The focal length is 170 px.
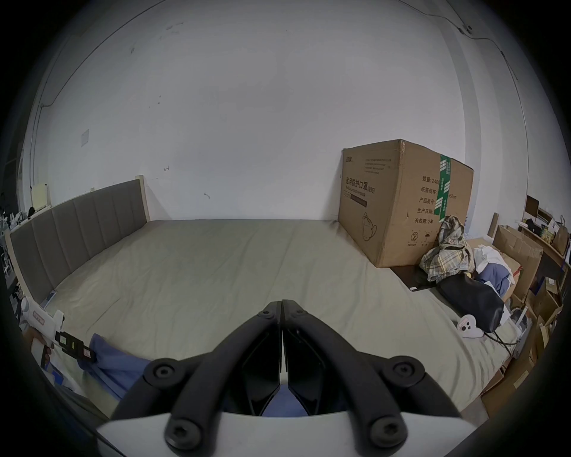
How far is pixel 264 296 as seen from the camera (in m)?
0.47

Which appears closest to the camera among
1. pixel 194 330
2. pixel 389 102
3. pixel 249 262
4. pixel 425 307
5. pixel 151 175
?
pixel 194 330

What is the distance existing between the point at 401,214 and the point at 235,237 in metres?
0.76

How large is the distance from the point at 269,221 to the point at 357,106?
39.23 inches

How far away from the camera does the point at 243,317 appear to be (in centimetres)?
38.8

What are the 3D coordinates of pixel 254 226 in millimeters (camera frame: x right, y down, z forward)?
(-187, -15, 1002)

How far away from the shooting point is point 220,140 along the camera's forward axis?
959mm

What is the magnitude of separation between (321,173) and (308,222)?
33.4cm

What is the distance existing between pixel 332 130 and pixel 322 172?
11.55 inches

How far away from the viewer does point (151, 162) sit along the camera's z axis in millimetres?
969

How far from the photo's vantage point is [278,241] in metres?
0.81

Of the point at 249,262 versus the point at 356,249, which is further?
the point at 356,249

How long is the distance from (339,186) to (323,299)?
843 millimetres

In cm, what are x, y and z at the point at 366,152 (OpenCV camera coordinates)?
(38.4, -36.2, 69.3)

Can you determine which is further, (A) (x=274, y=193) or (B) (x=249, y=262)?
(A) (x=274, y=193)

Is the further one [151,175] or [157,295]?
[151,175]

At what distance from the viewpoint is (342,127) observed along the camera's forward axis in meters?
0.94

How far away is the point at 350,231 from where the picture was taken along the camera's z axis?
36.29 inches

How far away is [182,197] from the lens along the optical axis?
1.08m

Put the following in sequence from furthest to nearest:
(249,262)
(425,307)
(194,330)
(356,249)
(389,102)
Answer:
(389,102), (356,249), (249,262), (425,307), (194,330)

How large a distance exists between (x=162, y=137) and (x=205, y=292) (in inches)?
46.36

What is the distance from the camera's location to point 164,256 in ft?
2.08

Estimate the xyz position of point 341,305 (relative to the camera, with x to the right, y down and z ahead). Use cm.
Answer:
(15.9, 21.6, 43.4)
